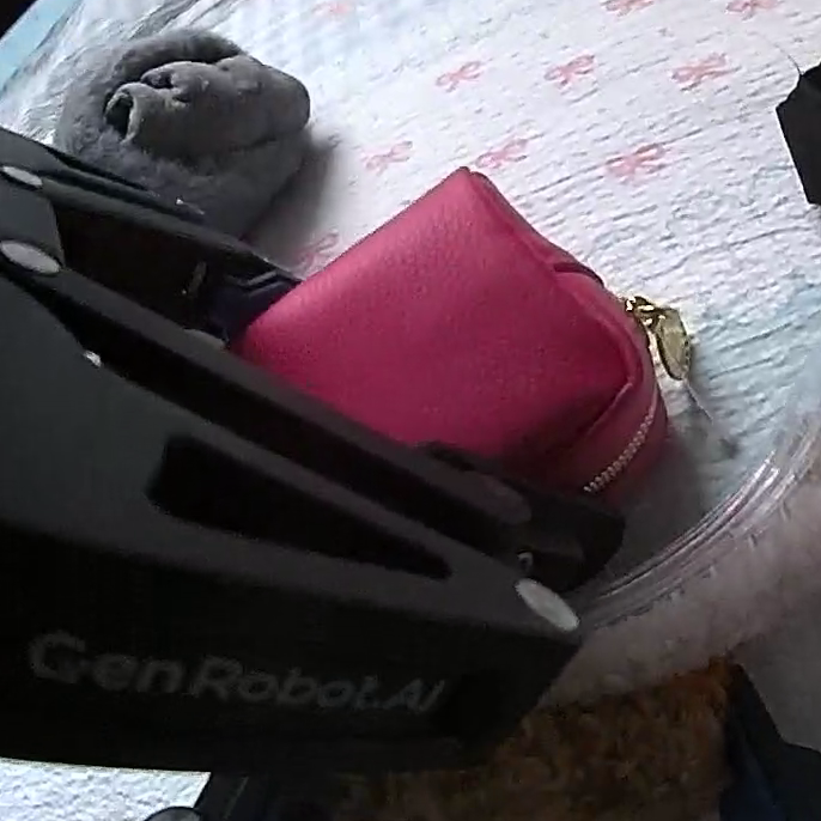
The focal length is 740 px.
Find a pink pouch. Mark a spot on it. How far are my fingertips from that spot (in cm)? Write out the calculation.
Where the fingertips would meet: at (520, 691), depth ~ 12.9 cm
Pink pouch: at (454, 328), depth ~ 11.8 cm
Forward = object depth - fingertip depth = 11.8 - 12.9 = -1.1 cm
Right of the fingertips ~ -1.1 cm
Down from the fingertips ~ -6.3 cm
Straight-line distance = sqrt(forward**2 + right**2 + down**2) = sqrt((-1.1)**2 + (-1.1)**2 + (-6.3)**2) = 6.5 cm
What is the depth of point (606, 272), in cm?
15.8
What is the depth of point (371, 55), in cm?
22.2
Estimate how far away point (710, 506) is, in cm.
13.4
